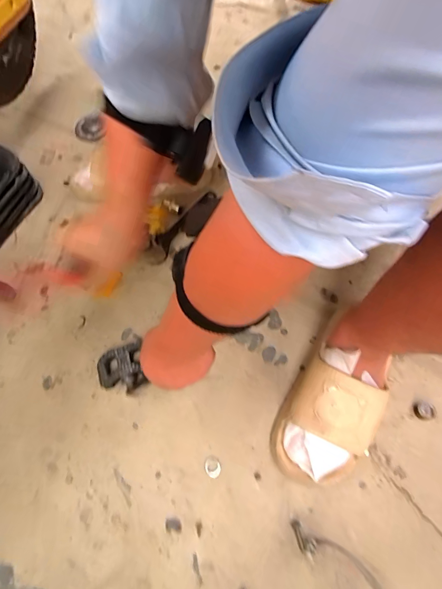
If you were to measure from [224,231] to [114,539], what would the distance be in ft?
1.443

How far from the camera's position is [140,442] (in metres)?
0.493

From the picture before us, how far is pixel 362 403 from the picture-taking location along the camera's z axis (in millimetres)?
441

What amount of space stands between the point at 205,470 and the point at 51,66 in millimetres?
1119

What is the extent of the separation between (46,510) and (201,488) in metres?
0.212

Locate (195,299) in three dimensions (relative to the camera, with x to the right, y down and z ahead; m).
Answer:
(-0.019, 0.004, 0.258)

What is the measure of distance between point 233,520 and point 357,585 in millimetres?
164

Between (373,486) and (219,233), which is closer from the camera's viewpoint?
(219,233)

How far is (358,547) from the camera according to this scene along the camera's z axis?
42.9 cm

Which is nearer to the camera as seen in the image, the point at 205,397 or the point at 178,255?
the point at 178,255

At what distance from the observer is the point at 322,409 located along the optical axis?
441mm

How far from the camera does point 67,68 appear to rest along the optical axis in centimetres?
94.4

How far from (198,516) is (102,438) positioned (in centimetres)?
17.4

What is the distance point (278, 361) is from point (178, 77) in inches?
15.80

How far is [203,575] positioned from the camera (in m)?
0.422

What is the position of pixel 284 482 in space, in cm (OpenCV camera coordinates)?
(8.6, 25.6, 46.1)

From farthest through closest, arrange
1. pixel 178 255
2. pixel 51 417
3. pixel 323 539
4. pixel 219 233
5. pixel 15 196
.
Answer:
pixel 15 196 → pixel 51 417 → pixel 323 539 → pixel 178 255 → pixel 219 233

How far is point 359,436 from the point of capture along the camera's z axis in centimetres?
44.0

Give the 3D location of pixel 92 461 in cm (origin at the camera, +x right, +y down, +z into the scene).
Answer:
(-18.4, 23.9, 48.4)

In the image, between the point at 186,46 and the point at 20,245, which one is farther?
the point at 20,245

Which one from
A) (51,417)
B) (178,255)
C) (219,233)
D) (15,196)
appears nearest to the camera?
(219,233)

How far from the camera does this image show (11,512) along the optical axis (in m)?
0.463

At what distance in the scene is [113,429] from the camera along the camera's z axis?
50.1 centimetres
